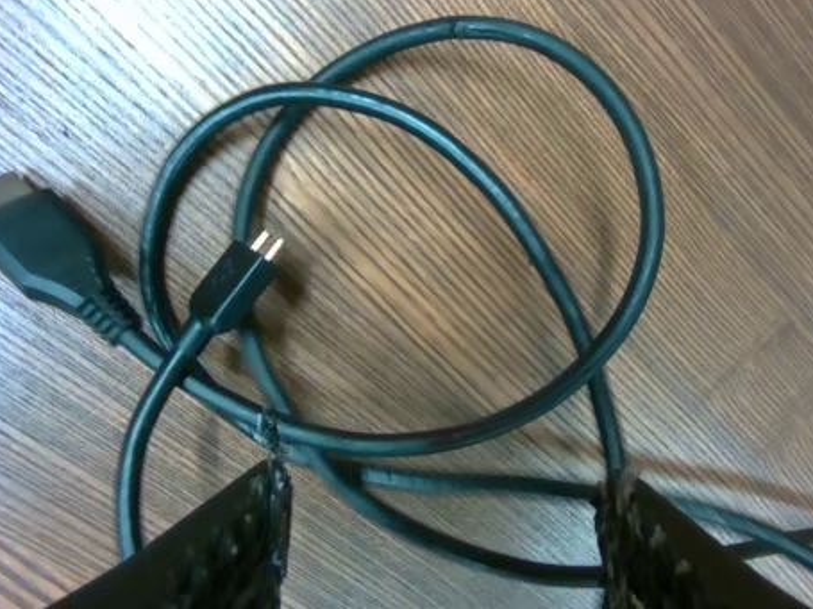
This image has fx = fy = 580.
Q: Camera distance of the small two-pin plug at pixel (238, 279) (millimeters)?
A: Around 140 mm.
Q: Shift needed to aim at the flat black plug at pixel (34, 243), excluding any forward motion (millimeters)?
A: Slide 102 mm left and 20 mm up.
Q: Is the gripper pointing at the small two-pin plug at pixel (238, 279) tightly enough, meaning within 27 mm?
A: Nope.
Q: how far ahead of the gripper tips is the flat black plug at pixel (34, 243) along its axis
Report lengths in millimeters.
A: About 60 mm, forward only.
